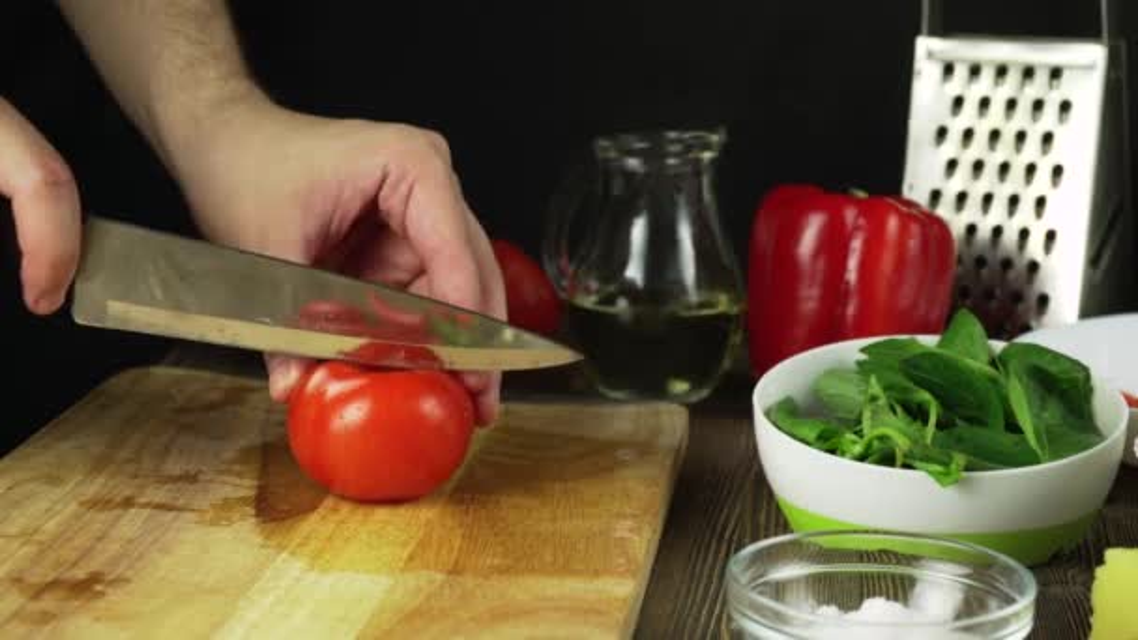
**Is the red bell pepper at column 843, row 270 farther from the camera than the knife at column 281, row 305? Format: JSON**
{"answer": true}

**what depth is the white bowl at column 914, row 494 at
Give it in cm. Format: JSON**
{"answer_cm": 93.3}

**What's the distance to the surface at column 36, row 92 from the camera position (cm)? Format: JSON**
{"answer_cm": 130.5}

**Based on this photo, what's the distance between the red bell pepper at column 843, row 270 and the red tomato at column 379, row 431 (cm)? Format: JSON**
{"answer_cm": 28.4}

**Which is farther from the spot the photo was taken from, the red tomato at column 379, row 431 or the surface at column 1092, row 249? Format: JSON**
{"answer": "surface at column 1092, row 249"}

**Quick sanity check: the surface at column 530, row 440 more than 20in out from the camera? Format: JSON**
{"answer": true}

